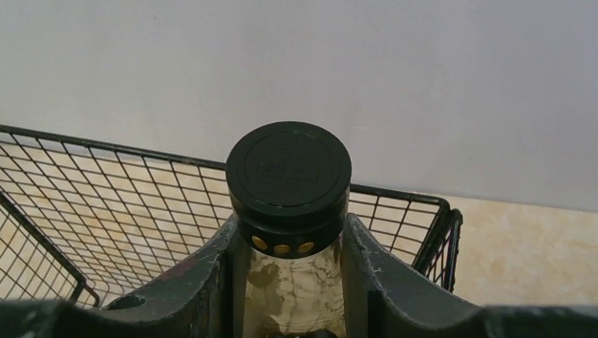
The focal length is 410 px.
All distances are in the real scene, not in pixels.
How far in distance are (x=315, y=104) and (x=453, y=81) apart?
0.123 m

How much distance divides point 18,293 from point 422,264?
1.238ft

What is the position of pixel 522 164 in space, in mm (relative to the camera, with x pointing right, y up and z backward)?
(224, 4, -407)

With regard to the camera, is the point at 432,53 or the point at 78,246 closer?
the point at 432,53

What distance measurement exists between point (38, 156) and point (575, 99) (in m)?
0.563

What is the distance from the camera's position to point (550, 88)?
0.333 metres

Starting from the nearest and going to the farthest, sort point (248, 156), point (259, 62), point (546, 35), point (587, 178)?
point (248, 156) < point (546, 35) < point (259, 62) < point (587, 178)

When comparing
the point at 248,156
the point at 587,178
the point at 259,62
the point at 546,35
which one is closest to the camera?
the point at 248,156

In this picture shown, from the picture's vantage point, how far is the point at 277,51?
1.132 ft

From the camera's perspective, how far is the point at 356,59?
0.341 metres

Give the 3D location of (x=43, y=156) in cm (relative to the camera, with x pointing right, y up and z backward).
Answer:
(-30.1, 1.5, -49.1)

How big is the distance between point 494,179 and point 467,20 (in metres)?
0.195

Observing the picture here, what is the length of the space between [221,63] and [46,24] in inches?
6.03

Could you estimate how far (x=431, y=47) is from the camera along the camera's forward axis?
0.322 metres

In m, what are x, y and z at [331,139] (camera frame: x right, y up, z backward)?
(0.009, 0.008, -0.110)

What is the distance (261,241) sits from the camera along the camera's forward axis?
10.9cm

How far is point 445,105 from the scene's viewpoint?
1.198 feet

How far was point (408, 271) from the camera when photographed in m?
0.093

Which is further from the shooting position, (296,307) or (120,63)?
(120,63)

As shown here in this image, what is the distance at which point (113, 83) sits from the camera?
40.1cm

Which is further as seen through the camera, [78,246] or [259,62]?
[78,246]

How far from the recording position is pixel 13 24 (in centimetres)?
36.2

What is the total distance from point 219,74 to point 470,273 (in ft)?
1.004
